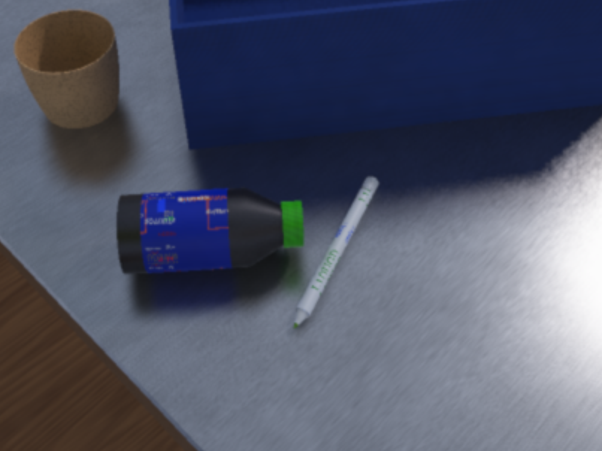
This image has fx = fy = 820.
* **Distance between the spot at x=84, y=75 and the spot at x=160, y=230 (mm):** 152
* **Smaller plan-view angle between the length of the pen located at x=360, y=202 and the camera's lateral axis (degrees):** 65
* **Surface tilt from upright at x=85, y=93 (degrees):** 5
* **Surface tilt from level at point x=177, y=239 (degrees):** 50
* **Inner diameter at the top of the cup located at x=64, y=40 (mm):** 73
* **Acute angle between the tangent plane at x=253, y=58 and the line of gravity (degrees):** 0
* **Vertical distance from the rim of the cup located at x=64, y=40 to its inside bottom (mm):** 60
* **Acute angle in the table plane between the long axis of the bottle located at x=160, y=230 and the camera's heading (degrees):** 86
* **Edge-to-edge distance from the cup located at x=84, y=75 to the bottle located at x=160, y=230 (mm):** 104
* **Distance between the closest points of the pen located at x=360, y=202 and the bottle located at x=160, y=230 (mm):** 16
